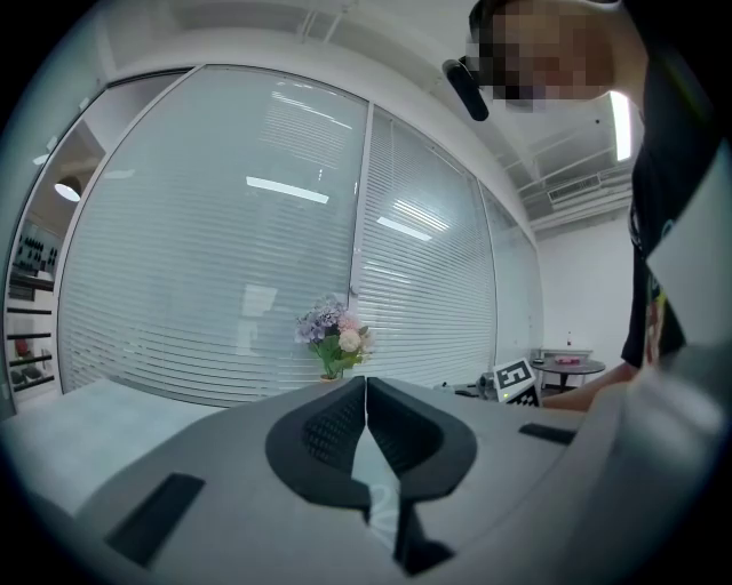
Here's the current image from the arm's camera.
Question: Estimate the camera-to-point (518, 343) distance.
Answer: About 50 inches.

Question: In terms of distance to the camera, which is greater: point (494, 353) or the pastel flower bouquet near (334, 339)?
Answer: Point (494, 353).

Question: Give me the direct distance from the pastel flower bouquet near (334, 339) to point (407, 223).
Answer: About 24 inches.

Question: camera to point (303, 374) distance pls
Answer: About 19 inches.

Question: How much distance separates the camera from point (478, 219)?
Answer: About 43 inches.

